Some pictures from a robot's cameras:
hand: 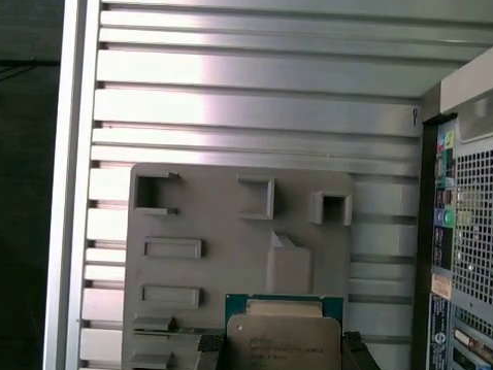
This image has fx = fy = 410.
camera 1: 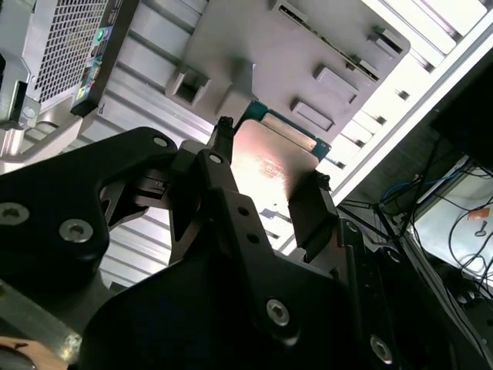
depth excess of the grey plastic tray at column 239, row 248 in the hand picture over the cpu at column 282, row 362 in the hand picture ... 24.9 centimetres
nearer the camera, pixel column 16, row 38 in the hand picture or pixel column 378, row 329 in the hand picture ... Pixel column 378, row 329 in the hand picture
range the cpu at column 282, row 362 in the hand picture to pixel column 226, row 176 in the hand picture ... 26.5 centimetres
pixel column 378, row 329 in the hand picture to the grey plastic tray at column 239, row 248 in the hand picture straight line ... 15.9 centimetres
